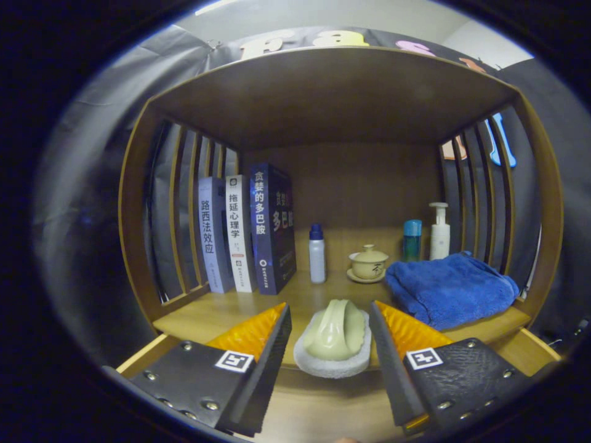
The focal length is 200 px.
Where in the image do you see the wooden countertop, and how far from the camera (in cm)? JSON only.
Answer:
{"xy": [210, 317], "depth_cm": 24.3}

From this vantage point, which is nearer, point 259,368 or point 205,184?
point 259,368

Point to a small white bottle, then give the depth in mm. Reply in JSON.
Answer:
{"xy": [317, 253], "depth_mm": 386}

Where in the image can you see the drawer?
[328,402]

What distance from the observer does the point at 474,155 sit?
26.5 cm

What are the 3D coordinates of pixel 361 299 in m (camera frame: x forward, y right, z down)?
(0.284, 0.101, 0.142)

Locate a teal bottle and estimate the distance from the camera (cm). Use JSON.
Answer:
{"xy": [412, 240], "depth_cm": 36.9}

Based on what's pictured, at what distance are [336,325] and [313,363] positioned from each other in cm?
4.8

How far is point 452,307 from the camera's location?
0.494ft

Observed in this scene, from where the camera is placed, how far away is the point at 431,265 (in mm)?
251

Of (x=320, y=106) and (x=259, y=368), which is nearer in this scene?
(x=259, y=368)

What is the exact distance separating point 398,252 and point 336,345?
0.376m

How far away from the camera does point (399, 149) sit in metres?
0.442

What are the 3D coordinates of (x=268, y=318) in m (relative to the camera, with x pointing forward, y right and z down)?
(0.120, -0.021, 0.074)

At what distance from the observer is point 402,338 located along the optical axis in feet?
0.256

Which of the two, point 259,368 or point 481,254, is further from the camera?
point 481,254

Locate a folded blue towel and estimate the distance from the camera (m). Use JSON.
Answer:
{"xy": [450, 291], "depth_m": 0.165}

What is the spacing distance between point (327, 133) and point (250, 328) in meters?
0.458

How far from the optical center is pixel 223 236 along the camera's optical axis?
1.204 ft

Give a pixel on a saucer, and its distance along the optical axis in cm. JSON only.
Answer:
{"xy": [357, 279], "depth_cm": 36.4}

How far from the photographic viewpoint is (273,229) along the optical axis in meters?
0.353

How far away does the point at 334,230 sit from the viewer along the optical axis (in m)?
0.480

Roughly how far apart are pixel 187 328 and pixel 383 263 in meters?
0.361
